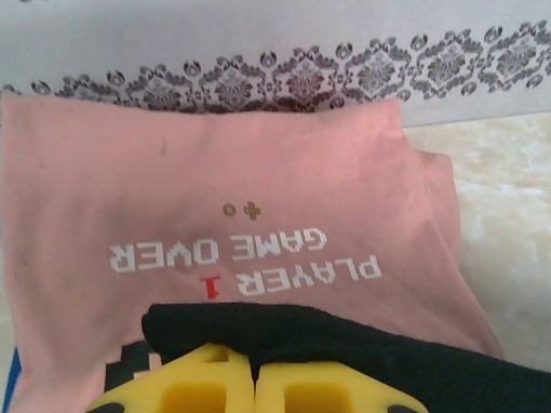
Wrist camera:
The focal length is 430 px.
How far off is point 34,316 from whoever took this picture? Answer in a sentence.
Its depth is about 0.176 meters.
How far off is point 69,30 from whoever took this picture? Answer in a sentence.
Its depth is about 0.286 meters.
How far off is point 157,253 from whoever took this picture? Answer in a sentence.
Its depth is about 0.205 meters.
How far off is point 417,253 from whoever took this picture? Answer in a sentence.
Its depth is about 0.243 meters.
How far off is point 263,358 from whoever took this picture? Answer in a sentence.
Its depth is about 0.080 meters.
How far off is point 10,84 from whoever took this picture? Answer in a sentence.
Its depth is about 0.315 meters.
